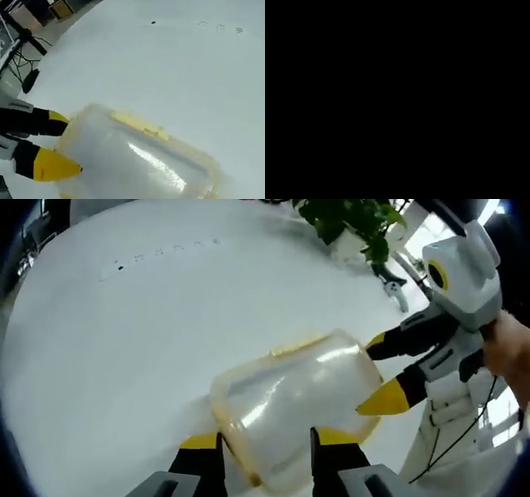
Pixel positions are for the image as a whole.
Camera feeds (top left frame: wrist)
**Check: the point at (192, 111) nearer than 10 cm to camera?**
no

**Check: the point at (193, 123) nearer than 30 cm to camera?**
yes

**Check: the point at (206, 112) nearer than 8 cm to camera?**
no

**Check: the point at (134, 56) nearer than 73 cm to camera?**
yes

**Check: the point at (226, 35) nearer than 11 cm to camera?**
no

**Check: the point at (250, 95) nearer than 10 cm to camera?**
no

